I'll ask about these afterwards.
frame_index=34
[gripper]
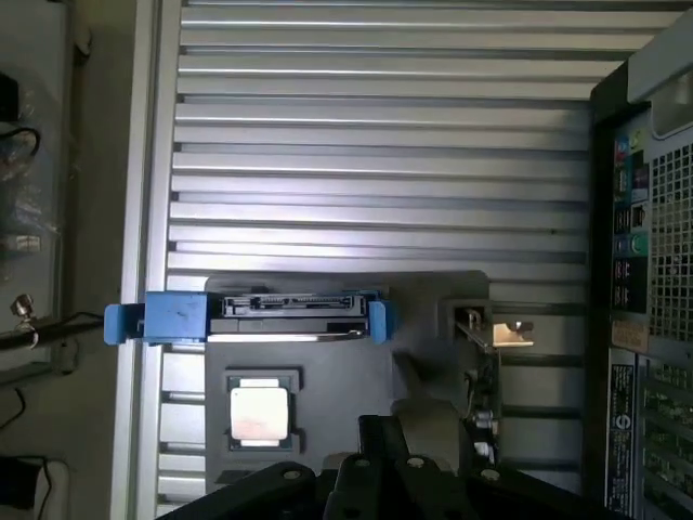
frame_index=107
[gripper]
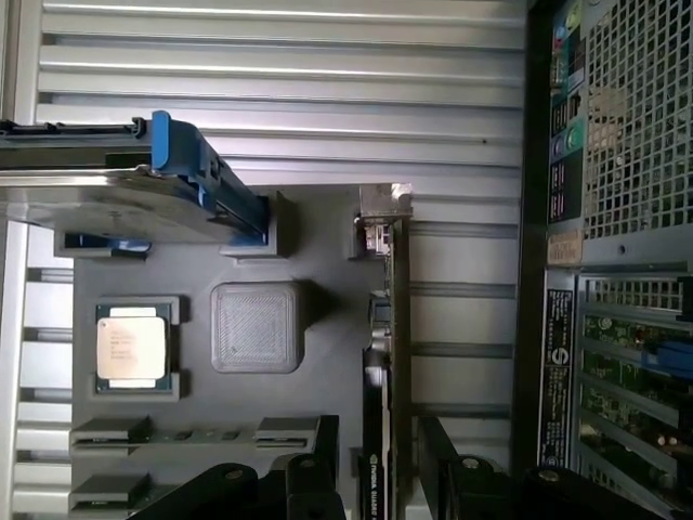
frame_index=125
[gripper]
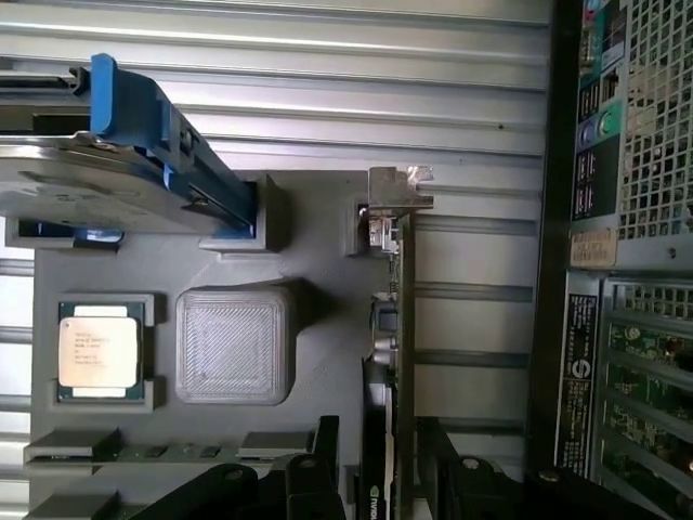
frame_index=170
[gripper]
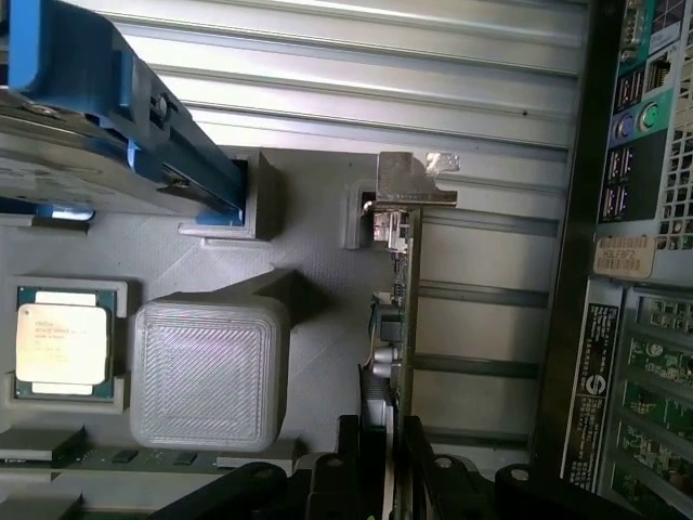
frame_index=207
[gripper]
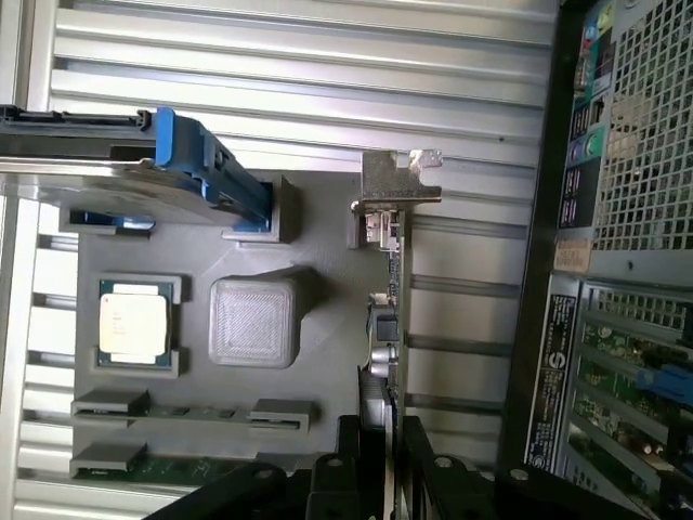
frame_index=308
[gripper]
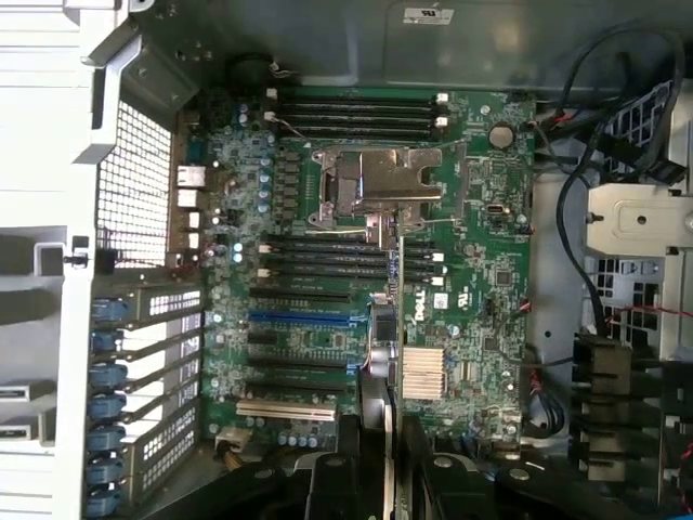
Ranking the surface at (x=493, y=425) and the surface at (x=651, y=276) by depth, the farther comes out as the surface at (x=493, y=425).
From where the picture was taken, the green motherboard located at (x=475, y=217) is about 37 cm away.
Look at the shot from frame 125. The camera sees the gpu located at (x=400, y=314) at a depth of 17 cm.
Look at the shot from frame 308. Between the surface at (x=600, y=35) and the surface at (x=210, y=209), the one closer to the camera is the surface at (x=600, y=35).
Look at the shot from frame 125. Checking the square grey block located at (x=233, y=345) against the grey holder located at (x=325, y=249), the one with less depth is the square grey block.
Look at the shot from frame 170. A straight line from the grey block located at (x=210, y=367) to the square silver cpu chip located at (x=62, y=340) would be 17 cm long.
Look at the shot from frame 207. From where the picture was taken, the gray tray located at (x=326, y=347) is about 28 cm away.
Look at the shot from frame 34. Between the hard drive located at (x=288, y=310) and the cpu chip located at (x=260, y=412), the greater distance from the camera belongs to the cpu chip.
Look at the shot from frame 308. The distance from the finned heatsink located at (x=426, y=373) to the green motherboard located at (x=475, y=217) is 14 cm.
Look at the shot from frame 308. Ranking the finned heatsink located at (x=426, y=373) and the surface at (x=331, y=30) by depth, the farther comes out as the finned heatsink located at (x=426, y=373).
